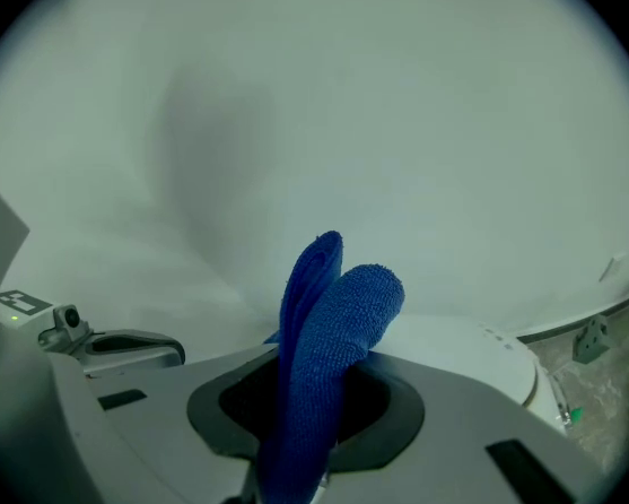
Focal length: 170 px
Can you see whether the cloth located at (326,352) or the surface at (408,206) is farther from the camera? Use a full sentence.
Answer: Measured from the camera, the farther of the cloth located at (326,352) and the surface at (408,206) is the surface at (408,206).
Relative to the surface at (373,130), how far back does the surface at (293,192) sit? Use a full sentence.
Answer: Subtracting the depth of the surface at (373,130) from that of the surface at (293,192) gives 91 millimetres.
what depth is the surface at (367,326) at
Use a full sentence.
Answer: The camera sees the surface at (367,326) at a depth of 82 millimetres.
